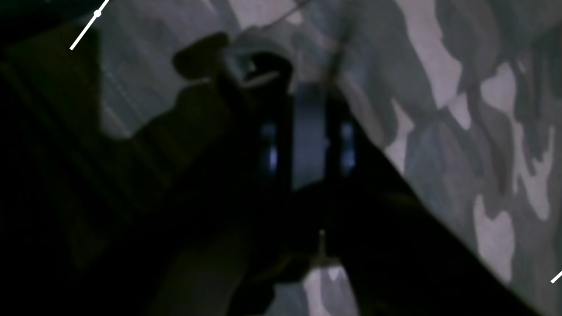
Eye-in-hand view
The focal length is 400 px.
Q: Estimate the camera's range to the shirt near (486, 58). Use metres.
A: 0.144m.
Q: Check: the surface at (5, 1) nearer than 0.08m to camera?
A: No.
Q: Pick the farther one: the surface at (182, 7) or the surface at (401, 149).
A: The surface at (401, 149).
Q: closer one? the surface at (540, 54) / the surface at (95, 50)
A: The surface at (95, 50).
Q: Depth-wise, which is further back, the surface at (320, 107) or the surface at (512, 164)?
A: The surface at (512, 164).
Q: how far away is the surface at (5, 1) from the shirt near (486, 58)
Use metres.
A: 0.162m.
